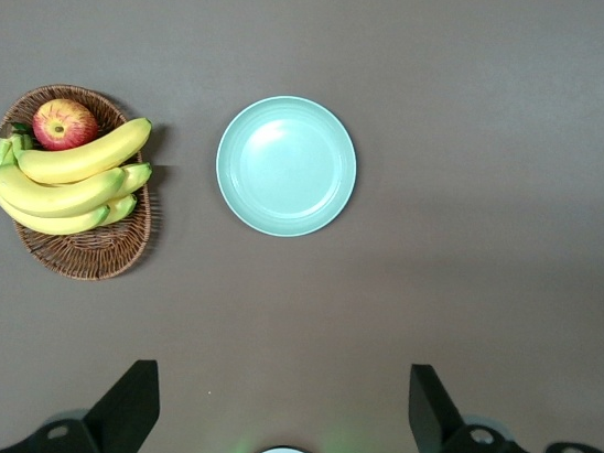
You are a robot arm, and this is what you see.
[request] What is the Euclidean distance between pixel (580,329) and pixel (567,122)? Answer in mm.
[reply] about 330 mm
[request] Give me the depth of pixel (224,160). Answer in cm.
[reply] about 62 cm
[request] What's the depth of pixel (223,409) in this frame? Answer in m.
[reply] about 0.72 m
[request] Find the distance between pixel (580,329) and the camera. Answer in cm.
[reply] about 67 cm
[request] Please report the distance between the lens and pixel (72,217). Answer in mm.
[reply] about 565 mm
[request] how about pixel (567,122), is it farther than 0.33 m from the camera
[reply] yes
